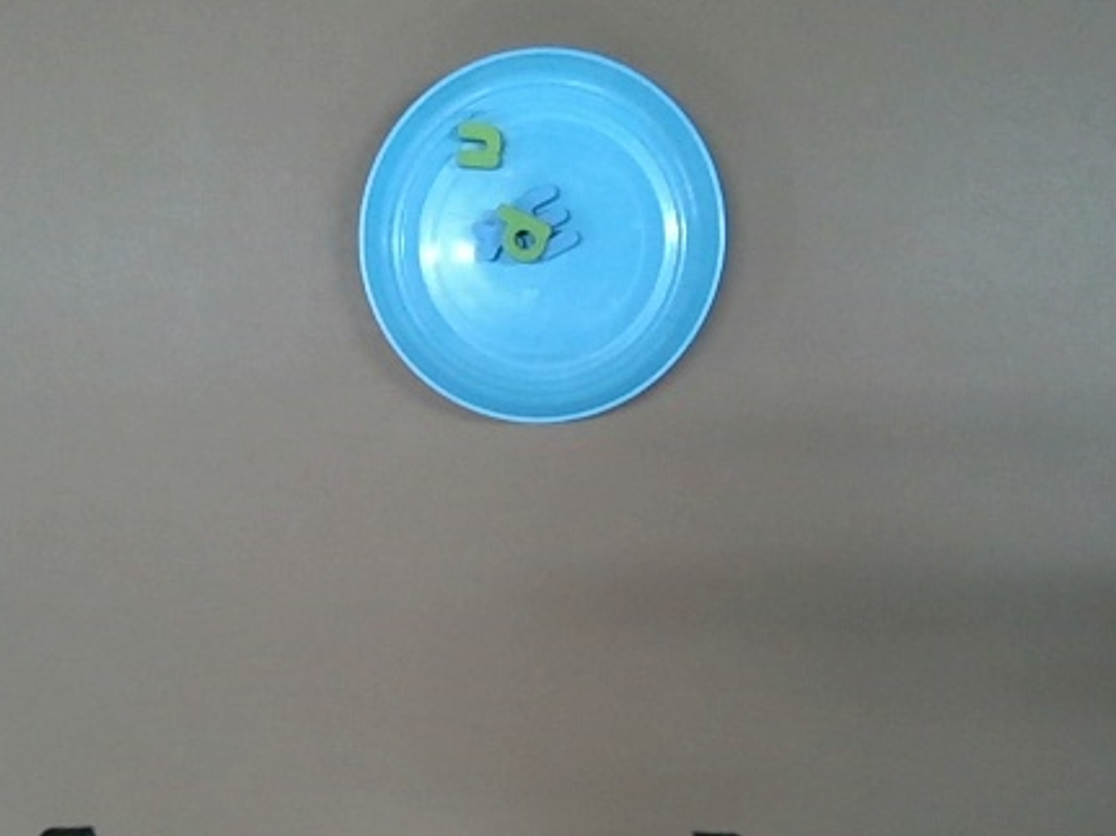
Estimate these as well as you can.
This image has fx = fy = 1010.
> The blue plate width?
20.0 cm
> Find the distance between the blue plate and the camera.
56.3 cm
